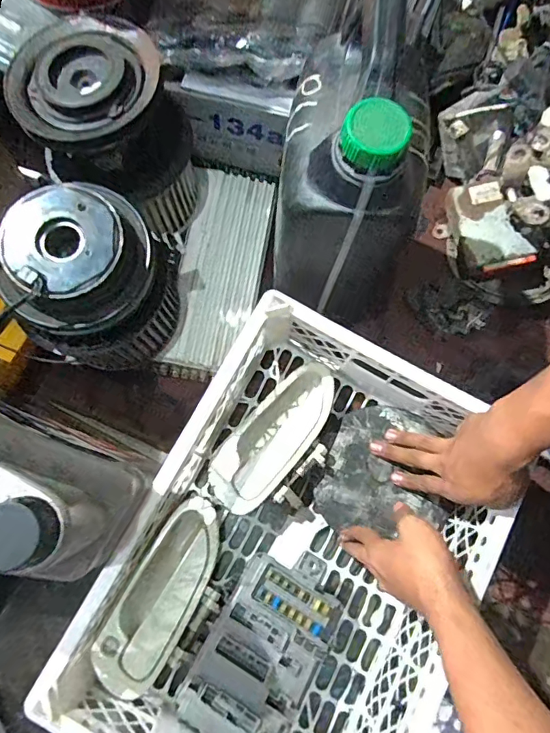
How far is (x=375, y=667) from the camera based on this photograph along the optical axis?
529mm

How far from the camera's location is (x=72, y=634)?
0.420 m

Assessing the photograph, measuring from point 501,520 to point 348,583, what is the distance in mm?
194

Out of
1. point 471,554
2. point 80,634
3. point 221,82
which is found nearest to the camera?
point 80,634

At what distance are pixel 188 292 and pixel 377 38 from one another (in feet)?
1.083

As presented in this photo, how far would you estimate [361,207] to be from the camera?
14.25 inches

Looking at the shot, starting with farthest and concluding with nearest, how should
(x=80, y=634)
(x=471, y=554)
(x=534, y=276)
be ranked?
1. (x=534, y=276)
2. (x=471, y=554)
3. (x=80, y=634)

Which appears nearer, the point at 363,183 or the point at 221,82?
the point at 363,183

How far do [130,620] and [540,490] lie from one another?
1.639 ft

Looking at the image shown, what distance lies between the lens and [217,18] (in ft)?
1.575

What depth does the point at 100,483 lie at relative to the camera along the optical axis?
366 millimetres

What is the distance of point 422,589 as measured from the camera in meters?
0.393

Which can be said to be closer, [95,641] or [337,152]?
[337,152]

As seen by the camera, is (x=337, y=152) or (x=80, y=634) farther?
(x=80, y=634)

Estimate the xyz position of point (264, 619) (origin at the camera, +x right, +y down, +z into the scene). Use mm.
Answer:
(-11, 258, 490)

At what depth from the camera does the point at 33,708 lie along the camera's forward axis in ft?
1.311

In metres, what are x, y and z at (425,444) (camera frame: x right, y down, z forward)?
(0.167, 0.087, 0.534)

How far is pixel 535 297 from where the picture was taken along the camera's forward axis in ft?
2.051

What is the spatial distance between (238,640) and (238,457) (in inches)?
7.17

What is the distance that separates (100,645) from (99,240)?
39.1cm

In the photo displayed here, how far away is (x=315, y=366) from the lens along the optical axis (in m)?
0.576

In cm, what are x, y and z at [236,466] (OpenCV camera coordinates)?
(-4.3, 11.3, 53.9)

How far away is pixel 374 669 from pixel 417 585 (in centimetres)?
20.0
